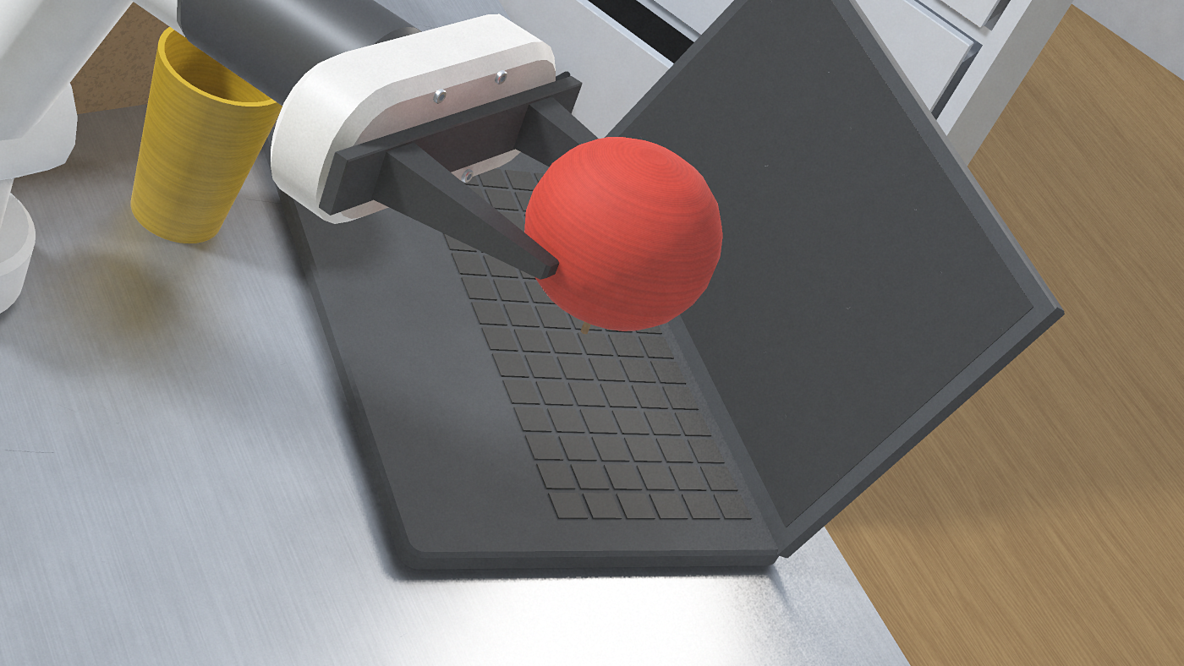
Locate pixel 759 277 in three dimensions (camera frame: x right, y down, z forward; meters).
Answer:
(0.089, -0.030, 1.070)

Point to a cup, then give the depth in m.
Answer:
(195,142), 0.970 m

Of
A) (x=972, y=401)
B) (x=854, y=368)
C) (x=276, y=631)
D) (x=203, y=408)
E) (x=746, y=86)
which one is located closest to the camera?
(x=276, y=631)

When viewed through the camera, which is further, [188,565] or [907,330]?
[907,330]

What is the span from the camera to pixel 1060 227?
3.008 metres

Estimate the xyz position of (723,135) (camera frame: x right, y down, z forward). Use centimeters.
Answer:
(7.3, -11.0, 112.1)

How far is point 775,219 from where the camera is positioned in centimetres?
107.4

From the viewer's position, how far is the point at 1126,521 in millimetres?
2521

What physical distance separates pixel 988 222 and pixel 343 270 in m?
0.327

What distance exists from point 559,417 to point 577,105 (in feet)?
3.201

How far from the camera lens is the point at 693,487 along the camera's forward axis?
3.327ft

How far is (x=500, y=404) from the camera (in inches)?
39.56

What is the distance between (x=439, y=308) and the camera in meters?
1.042

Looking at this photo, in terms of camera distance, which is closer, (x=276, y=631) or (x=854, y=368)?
(x=276, y=631)

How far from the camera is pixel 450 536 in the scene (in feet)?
3.032

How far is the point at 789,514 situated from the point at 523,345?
0.163m

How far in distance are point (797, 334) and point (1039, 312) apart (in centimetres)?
14.5

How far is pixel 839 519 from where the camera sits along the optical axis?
7.563 feet
